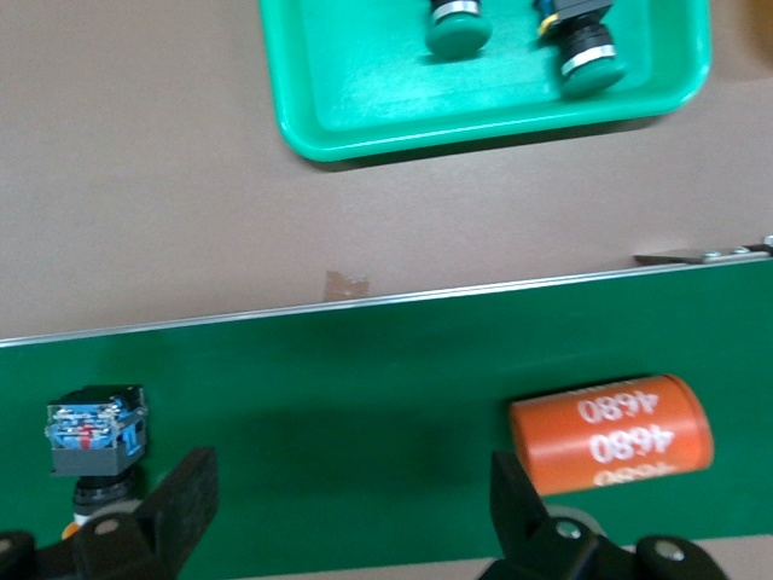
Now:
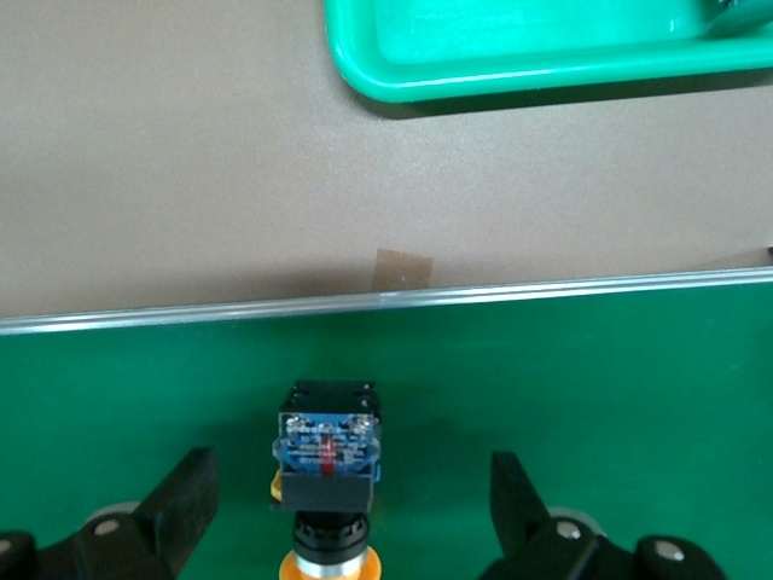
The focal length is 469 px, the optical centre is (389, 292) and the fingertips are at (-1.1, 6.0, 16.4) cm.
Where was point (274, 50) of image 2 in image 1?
[241, 125]
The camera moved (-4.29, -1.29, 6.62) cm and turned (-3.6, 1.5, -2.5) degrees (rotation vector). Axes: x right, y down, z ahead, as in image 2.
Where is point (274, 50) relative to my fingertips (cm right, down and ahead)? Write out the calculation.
Same point in image 1: (241, 125)
Lens distortion: small
Corrected for the turn = (241, 125) rotated by (3.6, -1.5, 2.5) degrees = (232, 83)
Parallax in x = 232 - 274 = -42 px
Pixels from centre = 232 - 389 = -157 px
Depth = (focal length * move right - pixels from centre * move ahead) / parallax = (469 * (-4.29) - (-157) * 6.62) / (-42) = (-2012.01 - (-1039.34)) / (-42) = -972.67 / (-42) = 23.2 cm
Right of the camera = (x - centre x) * depth / focal length = (274 - 389) * 23.2 / 469 = -5.7 cm
Down from the camera = (y - centre y) * depth / focal length = (50 - 292) * 23.2 / 469 = -12.0 cm
Offset = (right, down, depth) - fingertips = (-5.7, -12.0, 23.2) - (-1.1, 6.0, 16.4) = (-4.6, -18.0, 6.8) cm
Is that point where the fingertips would close? no
